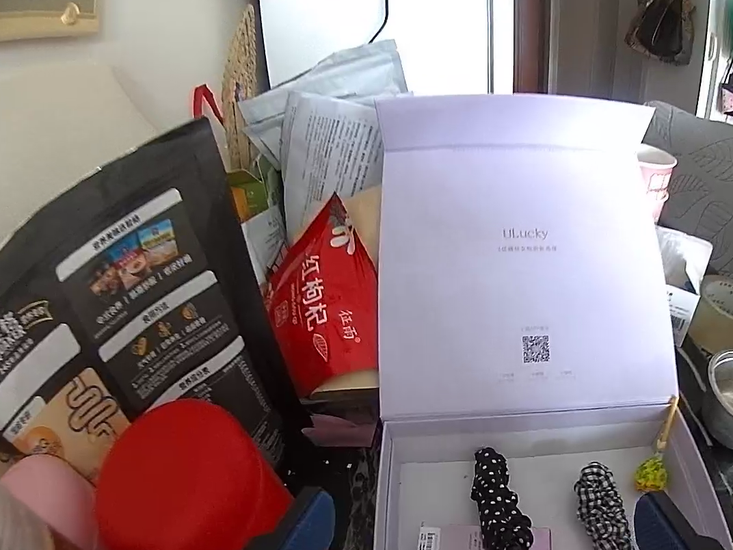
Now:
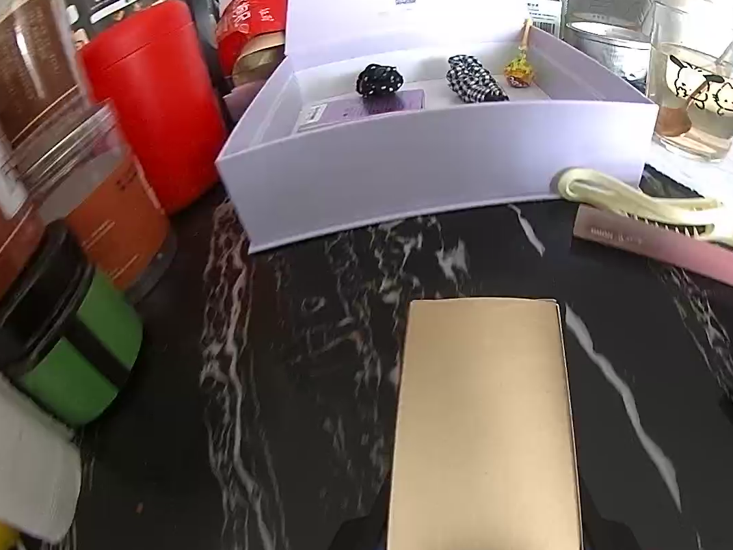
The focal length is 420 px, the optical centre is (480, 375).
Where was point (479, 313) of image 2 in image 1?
out of view
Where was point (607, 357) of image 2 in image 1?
out of view
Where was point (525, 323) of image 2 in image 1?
out of view
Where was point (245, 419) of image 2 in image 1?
out of view
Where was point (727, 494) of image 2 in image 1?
out of view
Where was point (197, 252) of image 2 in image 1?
out of view
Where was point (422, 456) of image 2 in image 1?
out of view
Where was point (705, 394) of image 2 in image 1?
out of view
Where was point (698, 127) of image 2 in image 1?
out of view
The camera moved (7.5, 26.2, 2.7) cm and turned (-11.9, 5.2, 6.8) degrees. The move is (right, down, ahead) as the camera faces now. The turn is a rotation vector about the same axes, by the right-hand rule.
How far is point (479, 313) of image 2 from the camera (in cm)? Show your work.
Same point in image 1: out of view, so can't triangulate
Depth by eye ≈ 11.7 cm
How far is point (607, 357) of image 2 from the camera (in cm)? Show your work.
Same point in image 1: out of view, so can't triangulate
Depth by eye ≈ 15.8 cm
